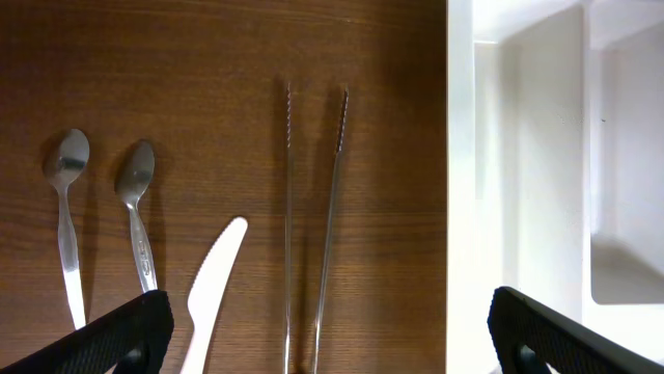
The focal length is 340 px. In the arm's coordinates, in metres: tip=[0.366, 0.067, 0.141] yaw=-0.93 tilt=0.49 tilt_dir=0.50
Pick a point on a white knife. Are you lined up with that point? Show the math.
White knife: pixel (209, 287)
Where the gripper would land: (316, 240)
Error right in the image ≈ -0.075 m
Error up in the image ≈ -0.032 m
Image right, in the arm's axes = (cos(yaw), sin(yaw)) = (cos(-0.93), sin(-0.93)) = (0.598, -0.802)
Image up, in the arm's axes = (-sin(yaw), cos(yaw)) = (0.802, 0.598)
Move = error right · image right + error up · image up = -0.075 · (0.598, -0.802) + (-0.032) · (0.802, 0.598) = (-0.071, 0.041) m
Target = tip + move = (0.366, 0.067) + (-0.071, 0.041) = (0.295, 0.108) m
Length of the move = √((-0.071)² + 0.041²) = 0.082 m
Lined up (within 0.02 m)? 0.082 ≥ 0.02, so no
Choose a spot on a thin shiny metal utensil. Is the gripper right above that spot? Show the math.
Thin shiny metal utensil: pixel (344, 108)
Where the gripper would land: (316, 240)
Error right in the image ≈ 0.020 m
Error up in the image ≈ 0.097 m
Image right, in the arm's axes = (cos(yaw), sin(yaw)) = (cos(-0.93), sin(-0.93)) = (0.598, -0.802)
Image up, in the arm's axes = (-sin(yaw), cos(yaw)) = (0.802, 0.598)
Move = error right · image right + error up · image up = 0.020 · (0.598, -0.802) + 0.097 · (0.802, 0.598) = (0.090, 0.042) m
Target = tip + move = (0.366, 0.067) + (0.090, 0.042) = (0.456, 0.109) m
Length of the move = √(0.090² + 0.042²) = 0.099 m
Lined up (within 0.02 m)? 0.099 ≥ 0.02, so no
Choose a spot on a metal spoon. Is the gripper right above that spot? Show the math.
Metal spoon: pixel (135, 178)
Where the gripper would land: (316, 240)
Error right in the image ≈ -0.127 m
Error up in the image ≈ 0.044 m
Image right, in the arm's axes = (cos(yaw), sin(yaw)) = (cos(-0.93), sin(-0.93)) = (0.598, -0.802)
Image up, in the arm's axes = (-sin(yaw), cos(yaw)) = (0.802, 0.598)
Move = error right · image right + error up · image up = -0.127 · (0.598, -0.802) + 0.044 · (0.802, 0.598) = (-0.041, 0.128) m
Target = tip + move = (0.366, 0.067) + (-0.041, 0.128) = (0.325, 0.195) m
Length of the move = √((-0.041)² + 0.128²) = 0.134 m
Lined up (within 0.02 m)? 0.134 ≥ 0.02, so no
